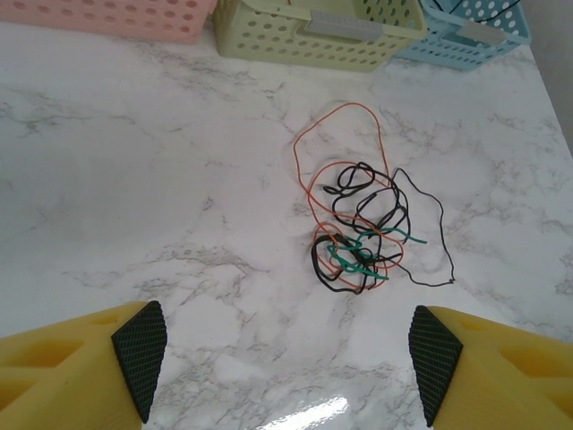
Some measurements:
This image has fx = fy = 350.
**Question:** Is the pink basket at x=158, y=20's pixel x-coordinate greater than half the image width?
A: no B: yes
**Answer:** A

**Question:** With the camera held level facing north, which way from centre lies the pink basket at x=158, y=20, east or west?
A: west B: east
**Answer:** A

